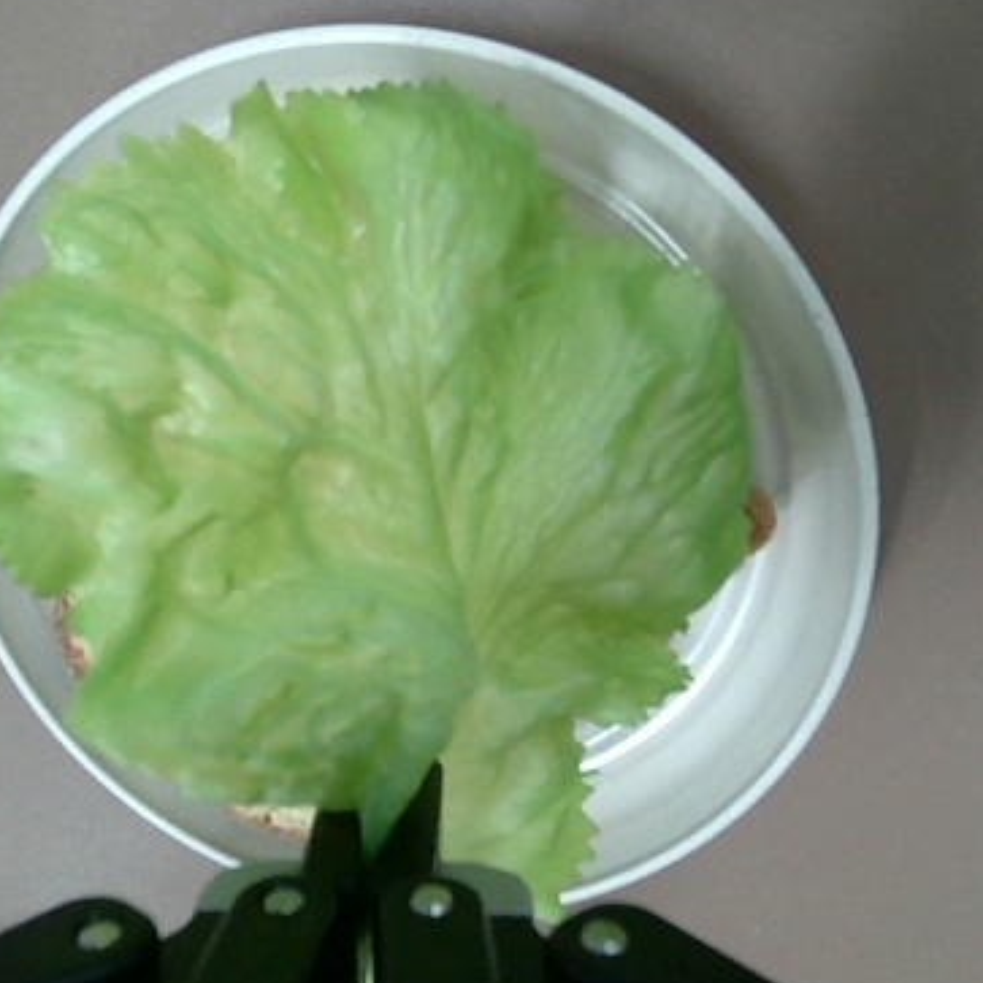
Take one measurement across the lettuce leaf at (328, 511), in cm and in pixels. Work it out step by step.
Physical span ≈ 9.9 cm
Edge pixels: (202, 797), (505, 116)
Apparent span = √((505 - 202)² + (797 - 116)²) = 745 px
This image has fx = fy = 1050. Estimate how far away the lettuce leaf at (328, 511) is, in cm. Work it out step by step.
Depth = focal length · physical span / apparent span = 1050 · 9.9 / 745 = 14.0 cm
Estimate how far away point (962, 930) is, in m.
0.258
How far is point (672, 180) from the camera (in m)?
0.191
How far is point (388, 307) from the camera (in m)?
0.137
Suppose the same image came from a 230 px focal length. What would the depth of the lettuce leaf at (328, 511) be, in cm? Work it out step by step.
Depth = focal length · physical span / apparent span = 230 · 9.9 / 745 = 3.1 cm
